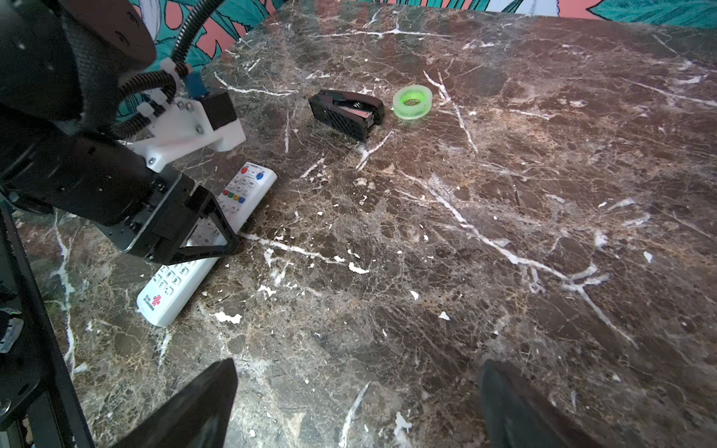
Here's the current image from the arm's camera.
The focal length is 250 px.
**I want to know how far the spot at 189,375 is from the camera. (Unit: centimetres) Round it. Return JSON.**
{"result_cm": 23}

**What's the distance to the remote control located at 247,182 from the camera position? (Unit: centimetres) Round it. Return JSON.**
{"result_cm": 29}

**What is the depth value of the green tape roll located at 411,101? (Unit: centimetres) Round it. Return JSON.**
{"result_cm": 34}

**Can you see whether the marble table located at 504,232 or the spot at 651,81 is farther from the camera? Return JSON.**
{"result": "spot at 651,81"}

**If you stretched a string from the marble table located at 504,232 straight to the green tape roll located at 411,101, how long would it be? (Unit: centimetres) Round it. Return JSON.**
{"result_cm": 21}

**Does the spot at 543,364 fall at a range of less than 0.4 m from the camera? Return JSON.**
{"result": true}

